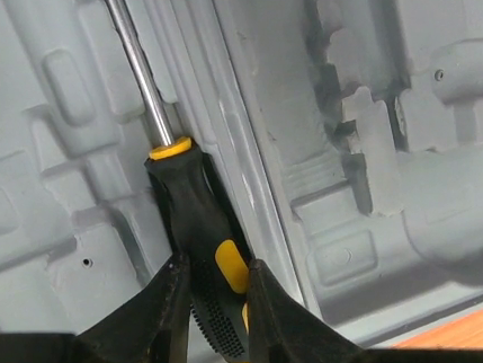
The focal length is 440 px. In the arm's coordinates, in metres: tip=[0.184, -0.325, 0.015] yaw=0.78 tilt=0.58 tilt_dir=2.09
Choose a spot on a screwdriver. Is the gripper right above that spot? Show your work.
Screwdriver: pixel (194, 203)
Where the gripper would land: (217, 267)
Gap right in the picture ≈ -0.009 m
Gap up in the picture ≈ 0.025 m
Picture right, in the arm's axes = (cos(yaw), sin(yaw)) = (cos(0.78), sin(0.78)) = (0.711, 0.703)
Picture up, in the arm's axes = (-sin(yaw), cos(yaw)) = (-0.703, 0.711)
Move = gap right × picture right + gap up × picture up = -0.009 × (0.711, 0.703) + 0.025 × (-0.703, 0.711) = (-0.024, 0.011) m
New position = tip + move = (0.184, -0.325) + (-0.024, 0.011) = (0.160, -0.314) m
Distance to move = √((-0.024)² + 0.011²) = 0.026 m
Lined up (within 0.02 m)? 0.026 ≥ 0.02, so no
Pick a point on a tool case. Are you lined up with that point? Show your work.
Tool case: pixel (374, 93)
Where the gripper would land: (217, 267)
Gap right in the picture ≈ 0.054 m
Gap up in the picture ≈ 0.058 m
Picture right, in the arm's axes = (cos(yaw), sin(yaw)) = (cos(0.78), sin(0.78)) = (0.711, 0.703)
Picture up, in the arm's axes = (-sin(yaw), cos(yaw)) = (-0.703, 0.711)
Move = gap right × picture right + gap up × picture up = 0.054 × (0.711, 0.703) + 0.058 × (-0.703, 0.711) = (-0.002, 0.079) m
New position = tip + move = (0.184, -0.325) + (-0.002, 0.079) = (0.182, -0.246) m
Distance to move = √((-0.002)² + 0.079²) = 0.079 m
Lined up (within 0.02 m)? 0.079 ≥ 0.02, so no
